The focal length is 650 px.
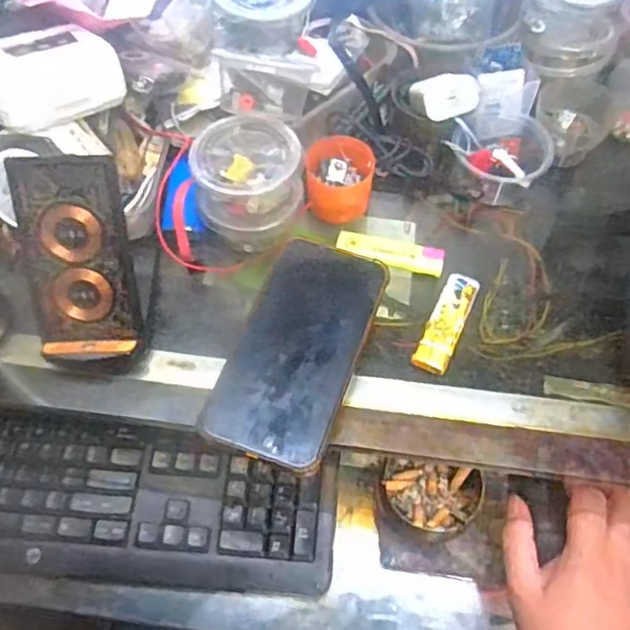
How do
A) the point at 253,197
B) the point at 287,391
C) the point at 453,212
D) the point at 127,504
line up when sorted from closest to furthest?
the point at 287,391, the point at 253,197, the point at 127,504, the point at 453,212

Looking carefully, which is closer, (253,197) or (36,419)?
(253,197)

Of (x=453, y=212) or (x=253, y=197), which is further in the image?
(x=453, y=212)

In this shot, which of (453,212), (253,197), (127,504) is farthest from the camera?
(453,212)

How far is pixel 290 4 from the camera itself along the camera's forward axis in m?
0.511

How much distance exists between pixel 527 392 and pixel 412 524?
0.138m

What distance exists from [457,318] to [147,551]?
0.294m

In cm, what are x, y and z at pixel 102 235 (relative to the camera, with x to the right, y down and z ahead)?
(-13.8, -5.2, 42.4)

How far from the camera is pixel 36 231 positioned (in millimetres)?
417

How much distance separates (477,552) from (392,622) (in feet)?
0.283

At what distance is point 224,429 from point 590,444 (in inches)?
9.45

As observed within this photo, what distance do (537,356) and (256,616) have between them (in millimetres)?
287

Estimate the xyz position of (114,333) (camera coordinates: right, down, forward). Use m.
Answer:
(-0.139, 0.013, 0.452)

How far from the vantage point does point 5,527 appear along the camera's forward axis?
51.1cm

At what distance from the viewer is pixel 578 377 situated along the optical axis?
46.2cm

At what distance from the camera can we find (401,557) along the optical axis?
511mm

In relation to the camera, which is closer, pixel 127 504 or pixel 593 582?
pixel 593 582

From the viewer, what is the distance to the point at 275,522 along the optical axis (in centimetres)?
50.7

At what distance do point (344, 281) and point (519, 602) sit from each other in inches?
10.02

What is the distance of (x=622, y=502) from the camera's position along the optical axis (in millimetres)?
460

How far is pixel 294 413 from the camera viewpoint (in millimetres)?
404

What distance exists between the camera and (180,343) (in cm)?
48.3

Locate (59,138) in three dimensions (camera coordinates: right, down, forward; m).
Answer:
(-0.173, -0.119, 0.440)
